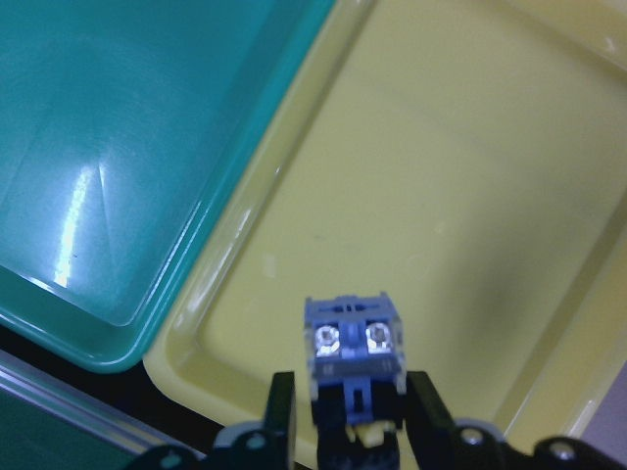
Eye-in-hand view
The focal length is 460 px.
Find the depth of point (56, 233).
281 mm
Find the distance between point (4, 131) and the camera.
276 mm
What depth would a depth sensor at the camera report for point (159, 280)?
278 mm
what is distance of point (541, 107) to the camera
283 mm
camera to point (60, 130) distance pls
276 mm
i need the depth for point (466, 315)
295 mm
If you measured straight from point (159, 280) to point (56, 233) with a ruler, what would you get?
71 mm
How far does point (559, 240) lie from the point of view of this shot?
291 mm
